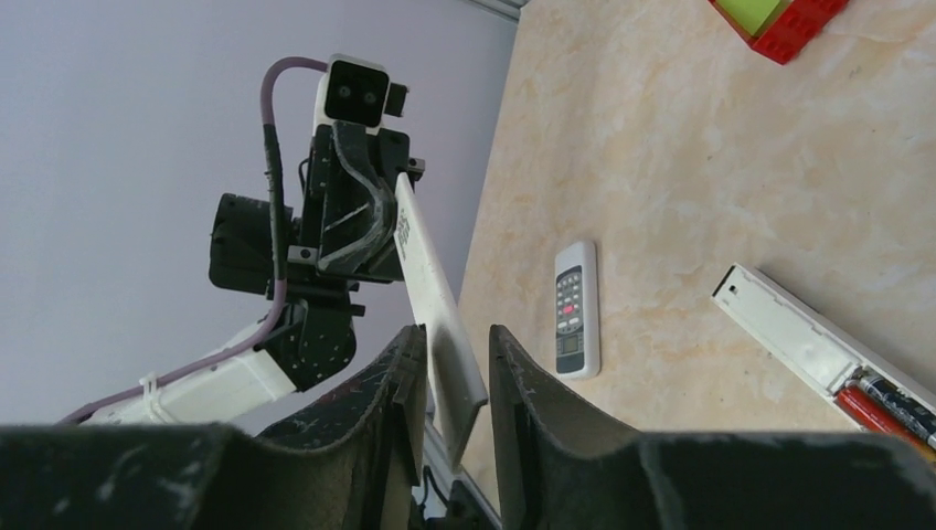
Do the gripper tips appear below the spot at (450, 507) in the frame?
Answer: no
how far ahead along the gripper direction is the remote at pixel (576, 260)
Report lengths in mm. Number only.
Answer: 230
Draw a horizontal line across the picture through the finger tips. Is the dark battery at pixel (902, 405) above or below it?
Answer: below
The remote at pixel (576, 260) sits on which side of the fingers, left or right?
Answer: right
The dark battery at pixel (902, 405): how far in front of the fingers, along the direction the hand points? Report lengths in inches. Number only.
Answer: 0.3
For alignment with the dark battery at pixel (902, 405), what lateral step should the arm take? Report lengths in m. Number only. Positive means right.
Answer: 0.197
